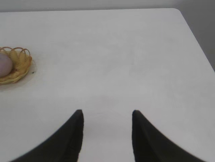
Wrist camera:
I want the depth gap: how far behind the point at 117,150 is the peach located at 5,65?

0.098 m.

For the point at 116,67 and the point at 197,106, how much farther from the camera is the first?

0.078 m.

Work out how far the peach located at 5,65 is from the basket located at 21,66.

0.037 m.

Give me the depth of the basket located at 21,66.

0.451 m.

I want to know how far the point at 35,97 is from the camera.

0.406 m.

